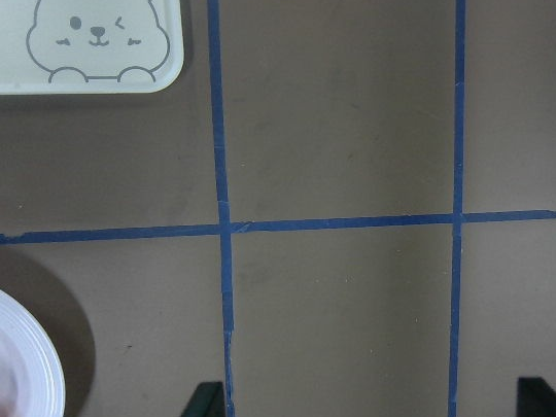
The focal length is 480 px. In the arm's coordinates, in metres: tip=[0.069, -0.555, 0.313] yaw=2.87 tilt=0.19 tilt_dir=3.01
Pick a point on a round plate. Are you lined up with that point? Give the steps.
Round plate: pixel (31, 369)
Going straight down, the gripper lands at: (284, 250)
Gap right in the picture ~ -0.227 m
Gap up in the picture ~ -0.090 m
Picture right, in the arm's axes = (cos(yaw), sin(yaw)) = (cos(2.87), sin(2.87)) = (-0.963, 0.268)
Picture up, in the arm's axes = (-sin(yaw), cos(yaw)) = (-0.268, -0.963)
Move = gap right * picture right + gap up * picture up = -0.227 * (-0.963, 0.268) + (-0.090) * (-0.268, -0.963) = (0.243, 0.026) m
Target = tip + move = (0.069, -0.555) + (0.243, 0.026) = (0.312, -0.529) m
Distance to move = sqrt(0.243**2 + 0.026**2) = 0.244 m
Lined up (within 0.02 m)? 0.244 >= 0.02, so no
